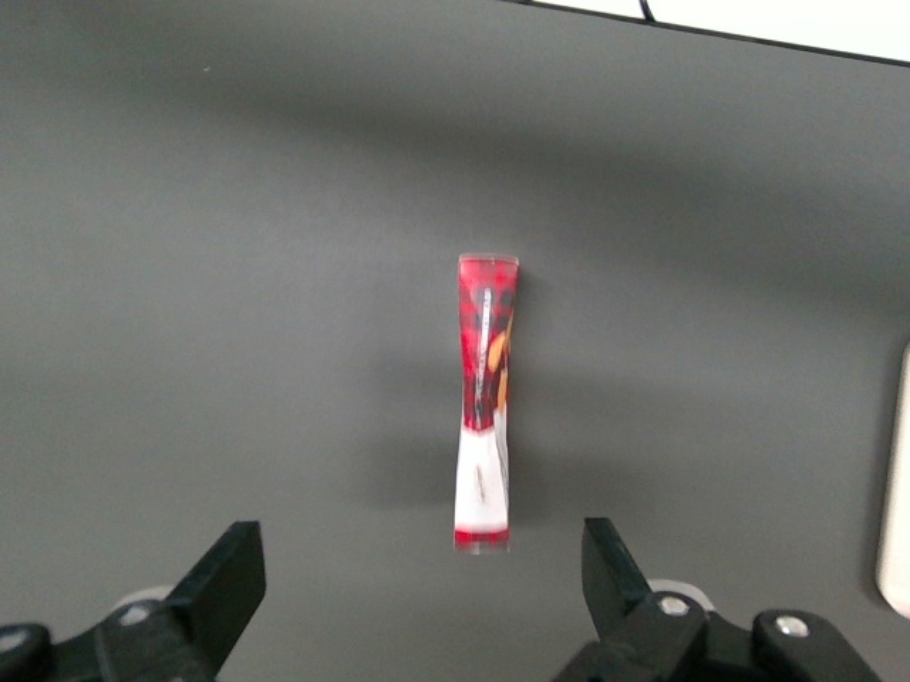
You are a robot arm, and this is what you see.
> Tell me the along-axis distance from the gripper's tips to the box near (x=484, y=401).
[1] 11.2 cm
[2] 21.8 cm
2
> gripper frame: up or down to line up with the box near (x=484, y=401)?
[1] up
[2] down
2
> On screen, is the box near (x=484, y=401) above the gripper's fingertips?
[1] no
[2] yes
2
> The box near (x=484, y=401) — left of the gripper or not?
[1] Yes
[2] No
2
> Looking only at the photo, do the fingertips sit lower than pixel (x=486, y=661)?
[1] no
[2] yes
1
